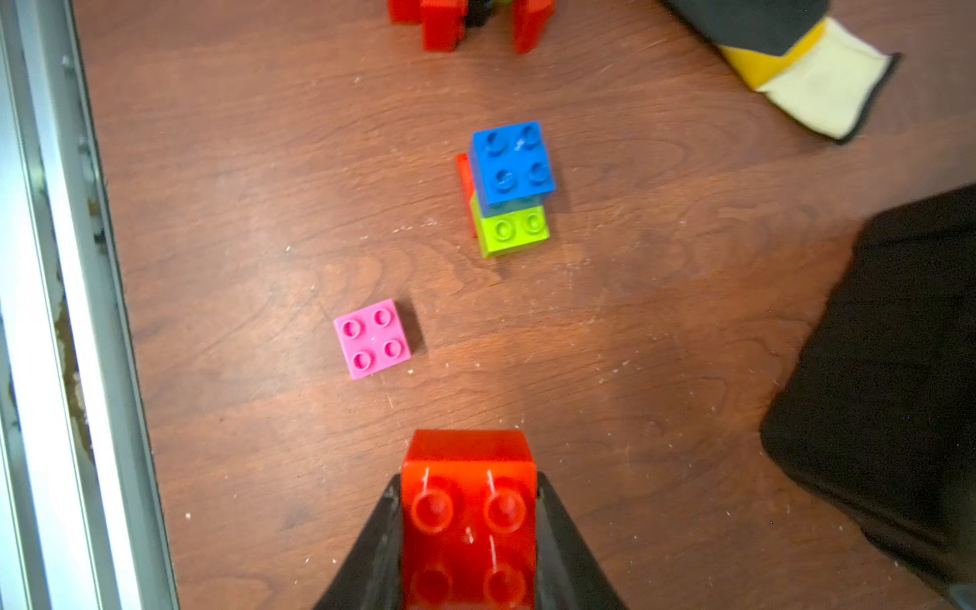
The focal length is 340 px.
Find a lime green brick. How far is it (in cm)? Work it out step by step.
Location: (513, 232)
Endpoints: (476, 227), (543, 210)
Span in the image = sqrt((543 - 476)**2 + (227 - 210)**2) = 69 px
Actual span ~ 3.4 cm
Depth = focal length * actual span / span in the image = 340 * 3.4 / 69 = 16.8 cm
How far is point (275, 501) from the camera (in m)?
0.188
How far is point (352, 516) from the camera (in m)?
0.192
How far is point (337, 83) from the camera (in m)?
0.202
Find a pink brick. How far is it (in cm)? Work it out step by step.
Location: (371, 329)
Endpoints: (343, 350), (402, 328)
Span in the image = sqrt((402 - 343)**2 + (350 - 328)**2) = 63 px
Actual span ~ 3.2 cm
Depth = focal length * actual span / span in the image = 340 * 3.2 / 63 = 17.3 cm
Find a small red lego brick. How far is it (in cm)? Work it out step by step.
Location: (469, 471)
Endpoints: (403, 520), (535, 520)
Span in the image = 535 - 403 = 132 px
Actual span ~ 3.0 cm
Depth = focal length * actual span / span in the image = 340 * 3.0 / 132 = 7.7 cm
